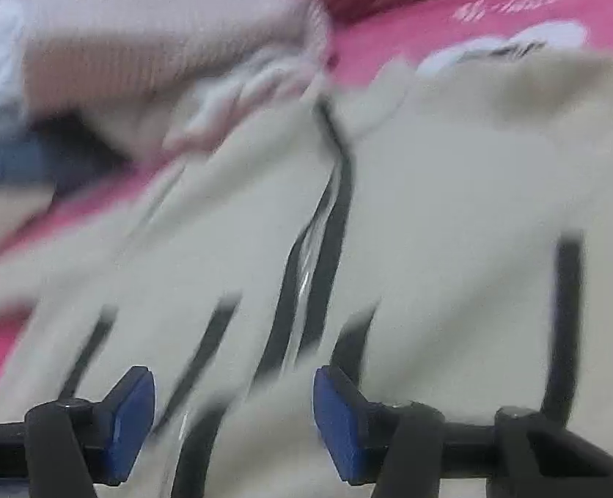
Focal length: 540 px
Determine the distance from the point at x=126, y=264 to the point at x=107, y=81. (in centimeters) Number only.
24.5
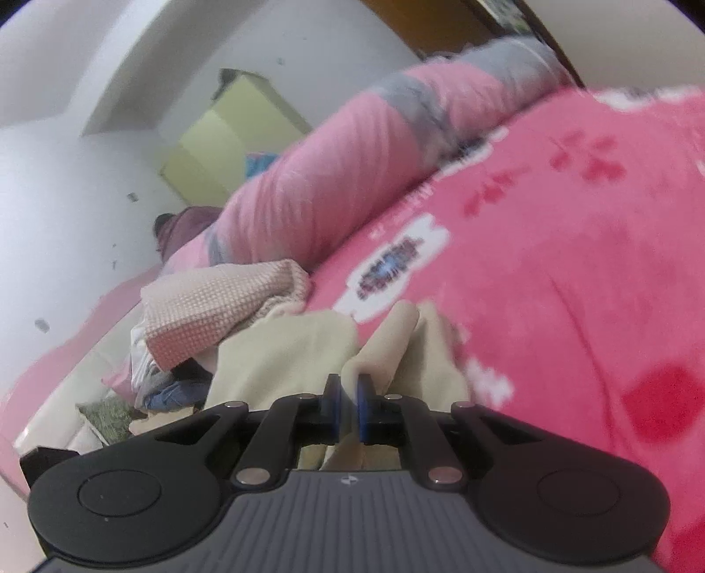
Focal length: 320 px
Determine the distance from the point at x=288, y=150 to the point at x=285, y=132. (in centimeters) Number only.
145.2
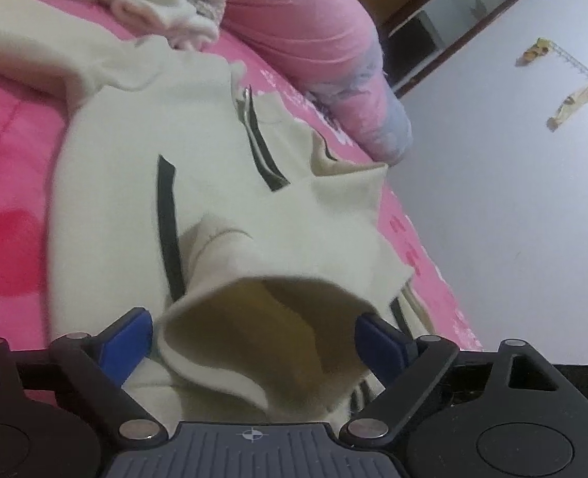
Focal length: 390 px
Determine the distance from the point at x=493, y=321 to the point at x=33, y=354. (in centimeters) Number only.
164.9
